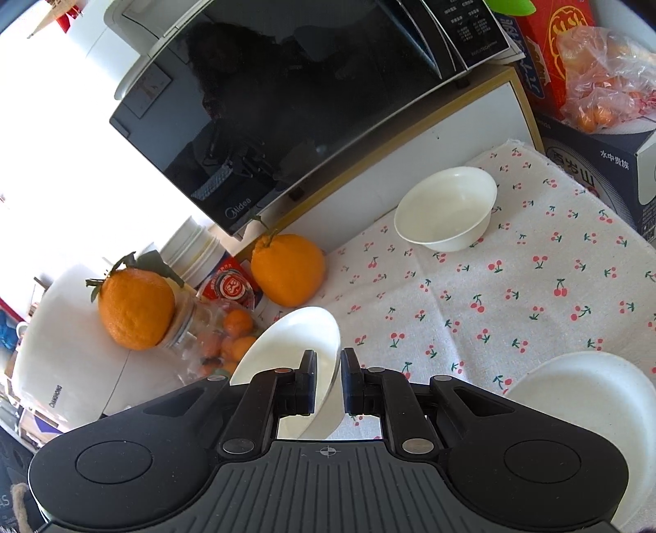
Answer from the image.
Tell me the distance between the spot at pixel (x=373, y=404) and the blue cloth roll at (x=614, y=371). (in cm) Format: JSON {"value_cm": null}
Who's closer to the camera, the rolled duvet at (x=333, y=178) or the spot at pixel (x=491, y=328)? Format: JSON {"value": null}
